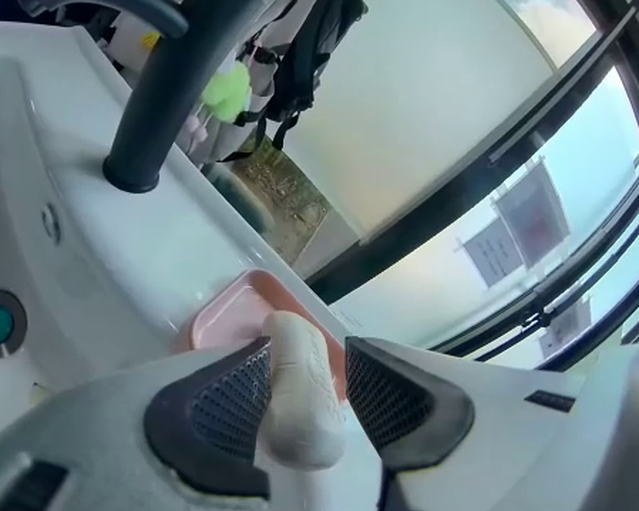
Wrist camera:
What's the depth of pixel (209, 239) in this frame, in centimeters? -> 15.7cm.
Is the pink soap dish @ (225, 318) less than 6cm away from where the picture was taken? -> No.
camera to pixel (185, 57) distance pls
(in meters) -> 0.073m.
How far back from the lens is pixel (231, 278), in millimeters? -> 153mm.
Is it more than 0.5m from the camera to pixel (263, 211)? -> Yes.
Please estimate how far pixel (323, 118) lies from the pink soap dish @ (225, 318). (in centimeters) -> 87.6cm.
